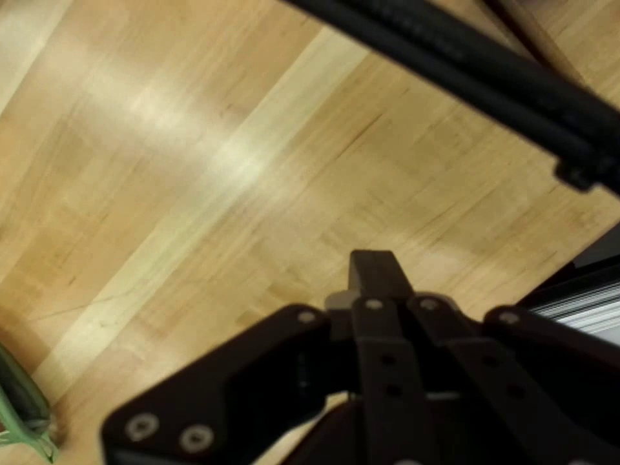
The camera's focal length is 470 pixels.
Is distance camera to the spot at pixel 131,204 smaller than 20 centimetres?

No.

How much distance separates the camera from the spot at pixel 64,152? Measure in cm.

27.1 centimetres or so.

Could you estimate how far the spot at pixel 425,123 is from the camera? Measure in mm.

Roughly 267 millimetres.

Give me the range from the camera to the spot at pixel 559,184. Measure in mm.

Somewhere near 281 millimetres.

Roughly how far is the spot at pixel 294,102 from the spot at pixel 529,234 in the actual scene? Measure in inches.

Roughly 6.4 inches.

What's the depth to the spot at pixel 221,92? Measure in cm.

26.0 centimetres, roughly.

